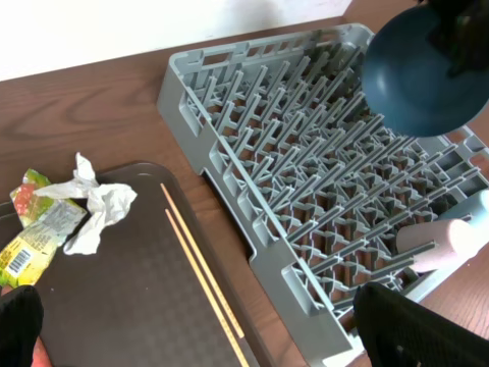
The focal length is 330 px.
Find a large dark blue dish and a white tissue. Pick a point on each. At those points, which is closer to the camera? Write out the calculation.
Large dark blue dish: pixel (428, 102), depth: about 46.1 cm
White tissue: pixel (111, 197), depth: about 40.2 cm
Compare the depths: 40.2 < 46.1
Closer to the camera: white tissue
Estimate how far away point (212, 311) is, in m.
0.429
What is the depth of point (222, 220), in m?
0.505
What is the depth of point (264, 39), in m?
0.589
